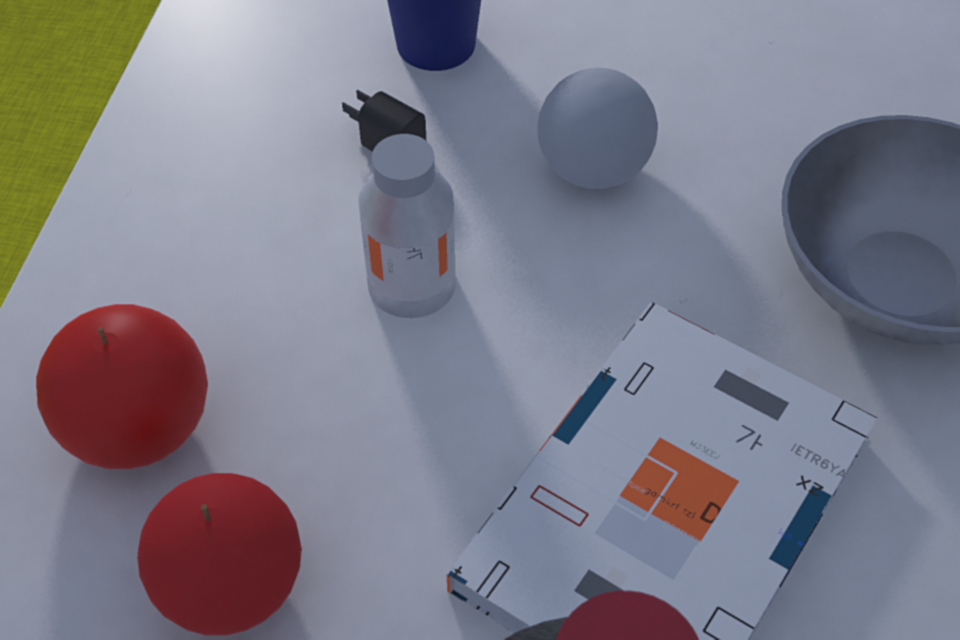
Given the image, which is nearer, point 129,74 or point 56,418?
point 56,418

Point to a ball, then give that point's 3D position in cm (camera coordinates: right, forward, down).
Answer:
(597, 128), at (6.2, 69.9, -10.2)

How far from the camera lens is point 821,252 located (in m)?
0.711

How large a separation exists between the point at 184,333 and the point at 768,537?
11.33 inches

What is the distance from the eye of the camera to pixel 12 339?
68.9cm

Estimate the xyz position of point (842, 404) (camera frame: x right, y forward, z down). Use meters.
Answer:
(0.176, 0.642, 0.041)

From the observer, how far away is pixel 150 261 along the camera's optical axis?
2.361 feet

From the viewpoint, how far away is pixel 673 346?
0.662 m

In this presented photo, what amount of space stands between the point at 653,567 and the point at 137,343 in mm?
254

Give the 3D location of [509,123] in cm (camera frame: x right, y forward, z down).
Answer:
(1.7, 78.1, -11.6)

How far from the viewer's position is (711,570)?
59.0cm

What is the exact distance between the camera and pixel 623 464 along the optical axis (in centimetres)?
62.2

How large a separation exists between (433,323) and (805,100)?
0.904ft

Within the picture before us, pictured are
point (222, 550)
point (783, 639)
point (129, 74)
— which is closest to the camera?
point (222, 550)

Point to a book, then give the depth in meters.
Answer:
(667,487), 0.615 meters

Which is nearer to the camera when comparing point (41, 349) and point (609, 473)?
point (609, 473)

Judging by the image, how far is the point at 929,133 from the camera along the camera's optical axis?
71.7 centimetres

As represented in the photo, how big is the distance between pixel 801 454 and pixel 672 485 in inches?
2.55

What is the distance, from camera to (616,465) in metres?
0.622
